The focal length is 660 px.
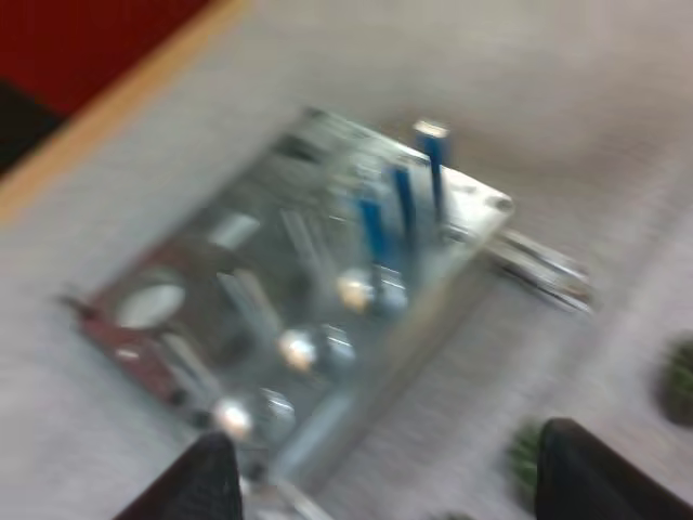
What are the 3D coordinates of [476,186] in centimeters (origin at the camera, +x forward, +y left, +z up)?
(40.5, -7.2, 5.3)

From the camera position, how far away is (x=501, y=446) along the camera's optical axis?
0.368m

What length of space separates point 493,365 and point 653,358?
90mm

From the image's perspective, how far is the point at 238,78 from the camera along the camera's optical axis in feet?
1.948

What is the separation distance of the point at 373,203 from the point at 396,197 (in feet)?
0.133

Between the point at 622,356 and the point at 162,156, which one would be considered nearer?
the point at 622,356

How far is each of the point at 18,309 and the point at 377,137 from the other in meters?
0.288

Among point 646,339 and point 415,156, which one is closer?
point 646,339

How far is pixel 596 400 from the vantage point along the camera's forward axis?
0.375m

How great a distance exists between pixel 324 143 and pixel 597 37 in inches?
10.30

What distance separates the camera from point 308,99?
56.3 cm

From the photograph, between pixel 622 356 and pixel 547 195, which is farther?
pixel 547 195

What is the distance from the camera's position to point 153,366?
1.226 feet

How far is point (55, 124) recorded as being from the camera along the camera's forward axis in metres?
0.925

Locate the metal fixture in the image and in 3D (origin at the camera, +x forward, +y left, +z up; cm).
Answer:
(271,308), at (38.5, 5.2, -2.1)

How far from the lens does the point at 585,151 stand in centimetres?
48.1

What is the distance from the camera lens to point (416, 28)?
595 mm

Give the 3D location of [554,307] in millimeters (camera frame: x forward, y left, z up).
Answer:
(411, -121, -21)
